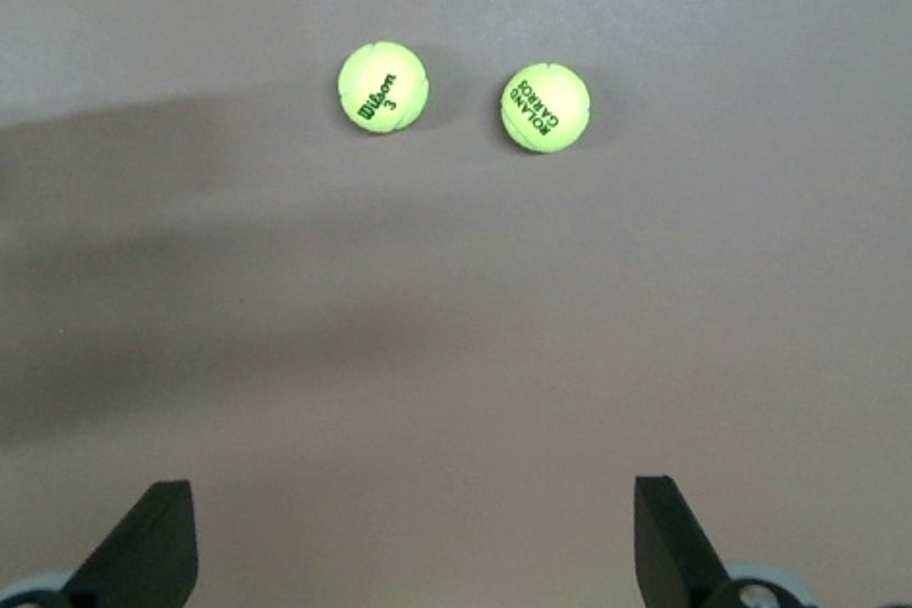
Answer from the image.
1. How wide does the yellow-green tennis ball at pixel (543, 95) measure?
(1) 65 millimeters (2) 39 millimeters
1
